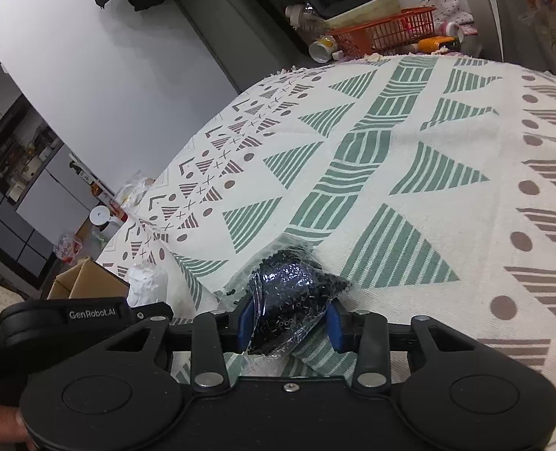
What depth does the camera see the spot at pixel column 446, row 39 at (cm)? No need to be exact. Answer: About 32 cm from the camera.
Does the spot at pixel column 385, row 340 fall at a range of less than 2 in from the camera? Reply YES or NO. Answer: NO
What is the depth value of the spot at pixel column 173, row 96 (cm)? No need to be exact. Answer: About 129 cm from the camera.
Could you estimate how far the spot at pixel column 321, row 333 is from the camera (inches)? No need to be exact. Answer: I'd say 6 in.
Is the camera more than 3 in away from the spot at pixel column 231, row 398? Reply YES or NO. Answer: NO
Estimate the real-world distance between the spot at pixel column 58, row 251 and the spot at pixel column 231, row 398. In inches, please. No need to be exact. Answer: That's roughly 102 in.
